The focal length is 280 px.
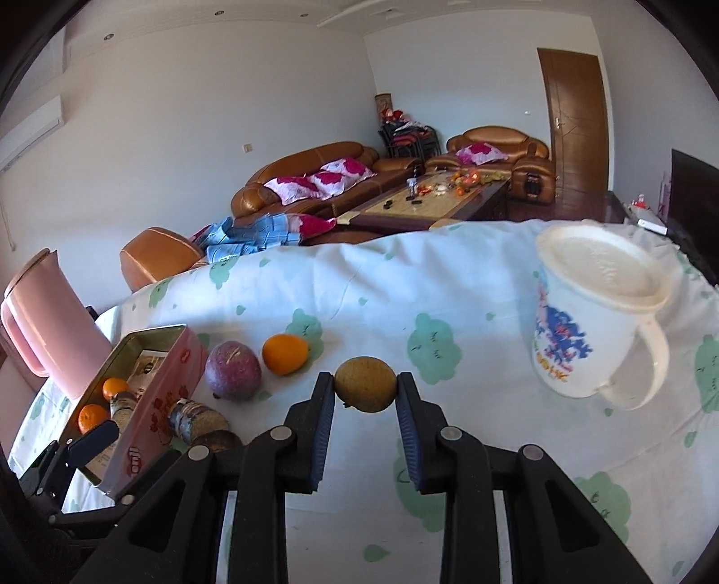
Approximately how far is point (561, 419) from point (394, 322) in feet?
0.534

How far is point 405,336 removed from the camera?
9.55 inches

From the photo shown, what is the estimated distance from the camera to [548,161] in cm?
235.2

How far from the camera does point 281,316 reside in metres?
0.278

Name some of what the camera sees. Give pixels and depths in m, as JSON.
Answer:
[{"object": "lidded white mug", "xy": [598, 315], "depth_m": 0.105}, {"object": "small yellow-brown round fruit", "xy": [365, 390], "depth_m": 0.109}]

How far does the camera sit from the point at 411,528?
115mm

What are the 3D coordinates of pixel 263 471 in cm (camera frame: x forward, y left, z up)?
(6.1, 2.6, -4.3)

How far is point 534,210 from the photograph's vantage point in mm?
2379

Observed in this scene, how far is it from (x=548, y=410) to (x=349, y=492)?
0.471 ft

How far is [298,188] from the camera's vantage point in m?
2.188

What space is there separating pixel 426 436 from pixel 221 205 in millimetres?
2833

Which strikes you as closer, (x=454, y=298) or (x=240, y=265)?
(x=454, y=298)

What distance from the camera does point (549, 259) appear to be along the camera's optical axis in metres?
0.129

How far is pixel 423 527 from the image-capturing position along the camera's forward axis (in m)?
0.115

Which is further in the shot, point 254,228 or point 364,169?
point 364,169

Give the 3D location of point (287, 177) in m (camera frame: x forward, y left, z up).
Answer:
(2.254, 0.688, 1.204)

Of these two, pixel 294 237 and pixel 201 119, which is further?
pixel 201 119

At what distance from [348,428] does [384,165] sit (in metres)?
3.449
